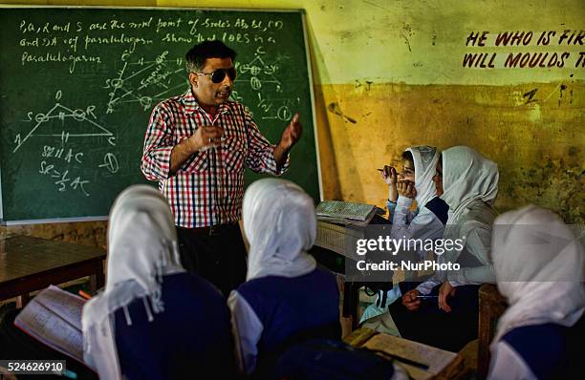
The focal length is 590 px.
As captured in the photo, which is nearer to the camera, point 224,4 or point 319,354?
point 319,354

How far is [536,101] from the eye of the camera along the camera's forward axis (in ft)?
13.9

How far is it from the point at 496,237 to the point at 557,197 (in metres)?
2.57

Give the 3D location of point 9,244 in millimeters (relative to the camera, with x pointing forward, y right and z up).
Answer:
(3004, -1444, -280)

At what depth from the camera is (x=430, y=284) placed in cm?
288

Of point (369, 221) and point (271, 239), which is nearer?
point (271, 239)

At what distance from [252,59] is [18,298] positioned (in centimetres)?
216

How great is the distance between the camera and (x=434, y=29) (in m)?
4.27

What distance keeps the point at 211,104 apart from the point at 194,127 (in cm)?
17

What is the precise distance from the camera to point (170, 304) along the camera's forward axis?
162cm

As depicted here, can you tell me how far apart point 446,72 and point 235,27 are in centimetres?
156

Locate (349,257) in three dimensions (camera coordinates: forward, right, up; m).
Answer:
(3.08, 0.30, -0.35)

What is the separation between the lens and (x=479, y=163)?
3.00 metres

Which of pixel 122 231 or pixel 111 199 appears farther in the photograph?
pixel 111 199

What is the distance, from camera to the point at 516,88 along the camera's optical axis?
424cm

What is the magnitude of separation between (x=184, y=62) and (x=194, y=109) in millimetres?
1135

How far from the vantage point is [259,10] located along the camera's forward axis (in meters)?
4.16

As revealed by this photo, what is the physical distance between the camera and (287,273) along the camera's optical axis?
185 centimetres

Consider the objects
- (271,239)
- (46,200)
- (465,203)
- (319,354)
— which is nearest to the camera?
(319,354)

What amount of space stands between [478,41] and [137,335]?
11.5 feet

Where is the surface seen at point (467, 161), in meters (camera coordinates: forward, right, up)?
(3.01, 0.90, 0.14)

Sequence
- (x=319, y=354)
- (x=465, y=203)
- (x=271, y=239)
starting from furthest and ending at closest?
(x=465, y=203), (x=271, y=239), (x=319, y=354)

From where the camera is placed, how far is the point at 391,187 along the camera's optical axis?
353 cm
